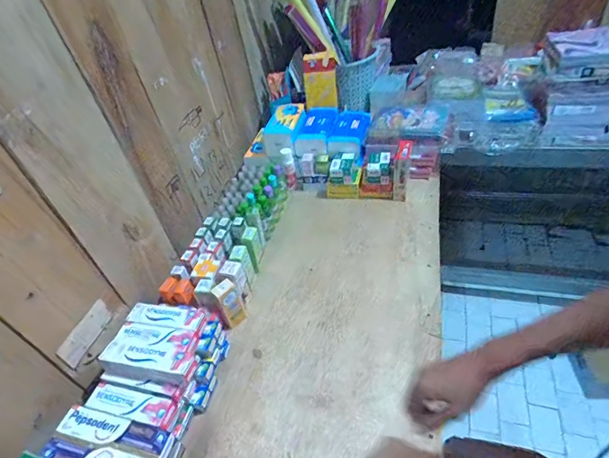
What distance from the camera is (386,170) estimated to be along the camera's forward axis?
3.612 feet

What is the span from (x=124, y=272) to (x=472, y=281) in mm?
1447

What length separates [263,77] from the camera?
1450 millimetres

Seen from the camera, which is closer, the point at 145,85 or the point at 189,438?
the point at 189,438

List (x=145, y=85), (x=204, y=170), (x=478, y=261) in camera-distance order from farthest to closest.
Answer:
(x=478, y=261) > (x=204, y=170) > (x=145, y=85)

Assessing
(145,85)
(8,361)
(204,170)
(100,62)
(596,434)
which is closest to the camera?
(8,361)

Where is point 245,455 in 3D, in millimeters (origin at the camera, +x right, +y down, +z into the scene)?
(-100, 385, 658)

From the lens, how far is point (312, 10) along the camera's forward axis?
130.1cm

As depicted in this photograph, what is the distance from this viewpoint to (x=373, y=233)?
1.007m

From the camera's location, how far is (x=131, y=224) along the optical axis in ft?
2.795

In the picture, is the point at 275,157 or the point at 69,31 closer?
the point at 69,31

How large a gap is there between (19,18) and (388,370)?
878 mm

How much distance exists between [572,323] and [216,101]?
1066mm

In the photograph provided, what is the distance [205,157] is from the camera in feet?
3.676

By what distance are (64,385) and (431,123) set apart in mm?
1141

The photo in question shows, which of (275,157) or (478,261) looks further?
(478,261)

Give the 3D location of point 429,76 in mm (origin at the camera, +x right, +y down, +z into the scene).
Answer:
(462, -565, 1459)

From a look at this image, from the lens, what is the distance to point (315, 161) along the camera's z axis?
114.5 centimetres

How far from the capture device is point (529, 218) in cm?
174.6

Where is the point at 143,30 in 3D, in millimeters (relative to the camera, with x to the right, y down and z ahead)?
(-363, -447, 872)

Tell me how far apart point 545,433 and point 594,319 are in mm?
1184

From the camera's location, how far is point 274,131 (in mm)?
1193

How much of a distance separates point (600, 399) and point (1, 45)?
1.888 m
